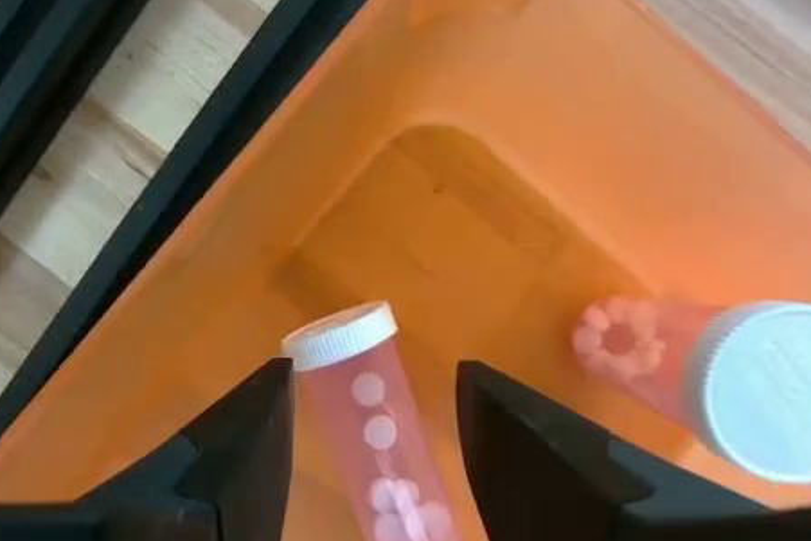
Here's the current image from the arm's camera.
- how much to move the arm left or right and up or down so it lines up with the white cap seen at 788,374
Answer in centimetres. A rough figure will do.
- 6 centimetres right, 2 centimetres up.
- How far does the white cap seen at 788,374 lie from the point of view of this shot? Answer in centimetres. A rough figure will do.
- 8 centimetres.
